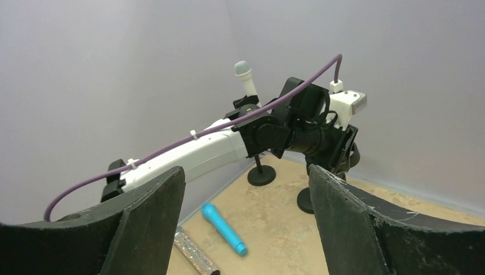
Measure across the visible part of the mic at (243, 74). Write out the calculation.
Physical size ≈ 10.8 cm
Opposite edges: (240, 61), (249, 96)
Apparent size = √((249 - 240)² + (96 - 61)²) = 36 px
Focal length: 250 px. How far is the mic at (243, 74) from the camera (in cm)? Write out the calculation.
Depth = focal length · physical size / apparent size = 250 · 10.8 / 36 = 75.0 cm
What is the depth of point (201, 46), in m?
0.829
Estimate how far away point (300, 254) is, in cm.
63.5
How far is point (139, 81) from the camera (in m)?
0.713
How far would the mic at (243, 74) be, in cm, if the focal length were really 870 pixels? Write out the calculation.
Depth = focal length · physical size / apparent size = 870 · 10.8 / 36 = 261.0 cm
